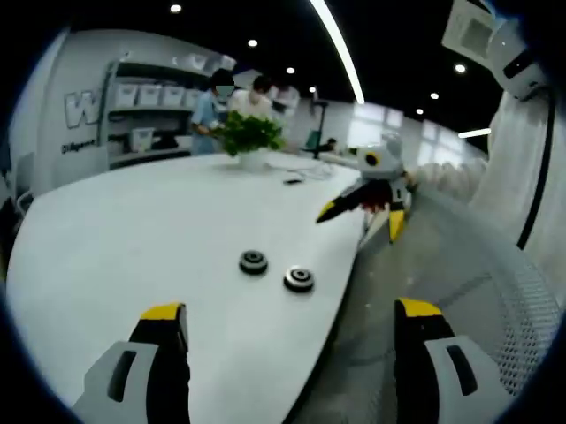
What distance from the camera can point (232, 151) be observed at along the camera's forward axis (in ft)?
2.856

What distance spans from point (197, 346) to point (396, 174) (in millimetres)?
370

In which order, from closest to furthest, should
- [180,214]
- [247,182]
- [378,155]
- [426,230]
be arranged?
[426,230], [378,155], [180,214], [247,182]

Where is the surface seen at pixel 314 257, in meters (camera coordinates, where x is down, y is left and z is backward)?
(0.073, -0.048, -0.332)

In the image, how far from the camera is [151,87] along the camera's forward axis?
4.197 ft

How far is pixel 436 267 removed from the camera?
14.7 cm

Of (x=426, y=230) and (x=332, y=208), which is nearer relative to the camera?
(x=426, y=230)

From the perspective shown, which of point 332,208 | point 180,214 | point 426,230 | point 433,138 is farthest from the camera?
point 433,138

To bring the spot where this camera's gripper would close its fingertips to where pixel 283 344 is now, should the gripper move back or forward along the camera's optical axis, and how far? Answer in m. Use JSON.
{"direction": "forward", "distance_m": 0.053}

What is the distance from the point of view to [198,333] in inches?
6.22

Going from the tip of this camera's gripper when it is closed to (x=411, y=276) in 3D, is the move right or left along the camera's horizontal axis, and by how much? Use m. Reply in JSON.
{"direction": "right", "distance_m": 0.142}

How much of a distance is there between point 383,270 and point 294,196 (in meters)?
0.434

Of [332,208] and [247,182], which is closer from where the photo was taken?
[332,208]

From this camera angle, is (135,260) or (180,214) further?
(180,214)

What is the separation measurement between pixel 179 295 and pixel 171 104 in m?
2.352

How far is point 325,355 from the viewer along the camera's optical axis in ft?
0.597

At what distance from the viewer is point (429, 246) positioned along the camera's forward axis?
182 millimetres

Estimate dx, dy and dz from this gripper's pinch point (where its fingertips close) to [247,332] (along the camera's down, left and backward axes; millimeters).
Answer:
(68, 48, -59)

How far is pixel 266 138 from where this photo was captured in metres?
0.840

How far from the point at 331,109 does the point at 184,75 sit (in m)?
4.074

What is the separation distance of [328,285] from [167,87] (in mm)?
2435

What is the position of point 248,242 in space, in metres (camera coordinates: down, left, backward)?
(0.048, 0.073, -0.342)

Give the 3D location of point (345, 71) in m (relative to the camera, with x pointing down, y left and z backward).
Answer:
(-3.416, -1.357, -3.322)

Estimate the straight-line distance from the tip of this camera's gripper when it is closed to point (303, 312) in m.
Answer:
0.118

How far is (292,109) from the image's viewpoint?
431.9cm

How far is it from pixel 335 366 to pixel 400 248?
0.632 feet

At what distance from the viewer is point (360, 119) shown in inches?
171.80
